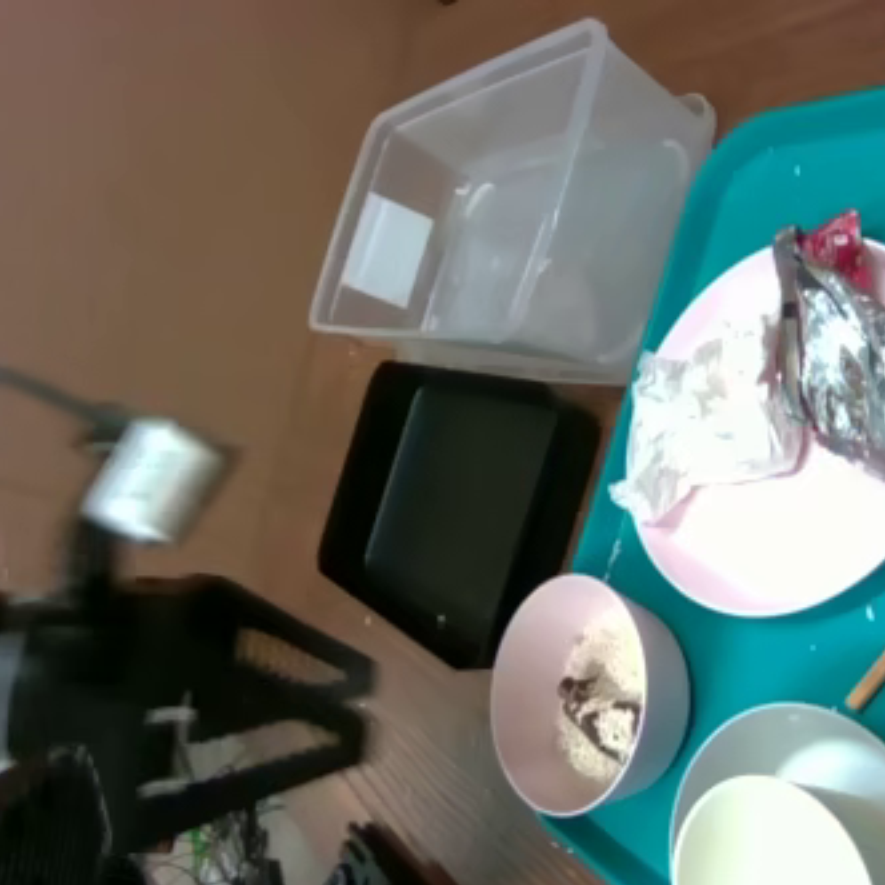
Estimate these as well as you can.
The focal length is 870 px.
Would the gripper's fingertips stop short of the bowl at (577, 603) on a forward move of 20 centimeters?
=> yes
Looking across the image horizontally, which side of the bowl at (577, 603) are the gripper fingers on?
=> left
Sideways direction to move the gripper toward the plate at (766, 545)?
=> right
